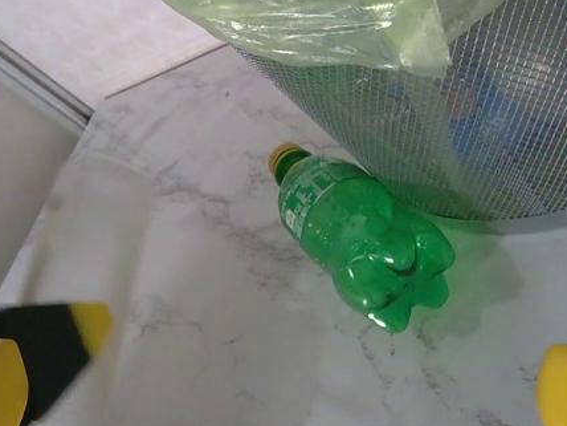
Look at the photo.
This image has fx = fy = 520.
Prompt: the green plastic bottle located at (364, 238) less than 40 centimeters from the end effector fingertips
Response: Yes

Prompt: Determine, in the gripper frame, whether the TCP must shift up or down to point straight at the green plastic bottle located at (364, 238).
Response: Down

